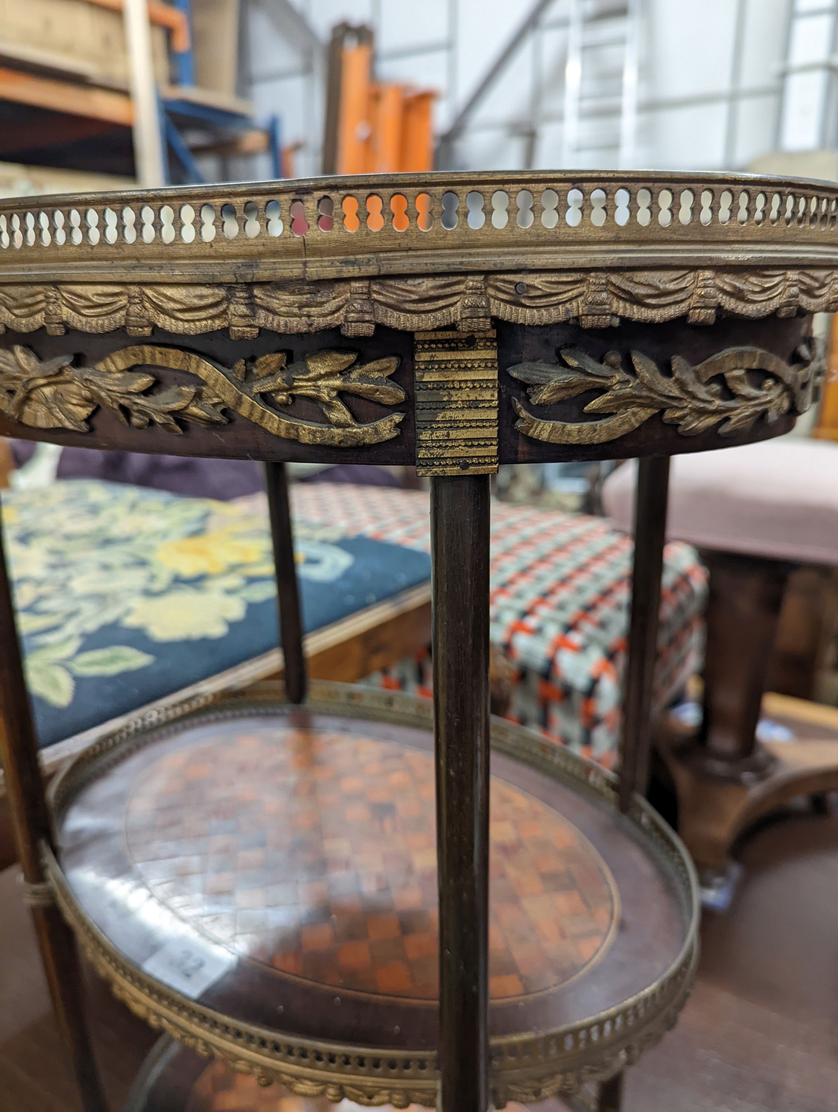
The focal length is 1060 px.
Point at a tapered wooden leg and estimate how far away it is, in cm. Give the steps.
Location: (643, 626)
Edge pixels: (627, 810), (657, 456)
Span in the image = √((657 - 627)² + (810 - 456)²) = 355 px
True span ≈ 21.3 cm
Depth = focal length · true span / span in the image = 1060 · 21.3 / 355 = 63.6 cm
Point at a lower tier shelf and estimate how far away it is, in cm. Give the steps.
Location: (343, 898)
Edge pixels: (58, 840), (695, 960)
Span in the image = √((695 - 58)² + (960 - 840)²) = 648 px
True span ≈ 36.5 cm
Depth = focal length · true span / span in the image = 1060 · 36.5 / 648 = 59.7 cm
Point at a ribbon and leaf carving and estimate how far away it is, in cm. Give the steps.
Location: (667, 394)
Edge pixels: (513, 403), (816, 380)
Span in the image = √((816 - 513)² + (403 - 380)²) = 304 px
True span ≈ 11.6 cm
Depth = focal length · true span / span in the image = 1060 · 11.6 / 304 = 40.4 cm
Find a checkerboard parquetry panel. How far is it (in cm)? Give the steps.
Location: (356, 863)
Edge pixels: (129, 810), (613, 926)
Span in the image = √((613 - 129)² + (926 - 810)²) = 498 px
True span ≈ 29.4 cm
Depth = focal length · true span / span in the image = 1060 · 29.4 / 498 = 62.6 cm
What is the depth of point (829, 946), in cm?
84.8
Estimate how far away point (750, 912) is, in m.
0.888
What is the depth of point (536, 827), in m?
0.650
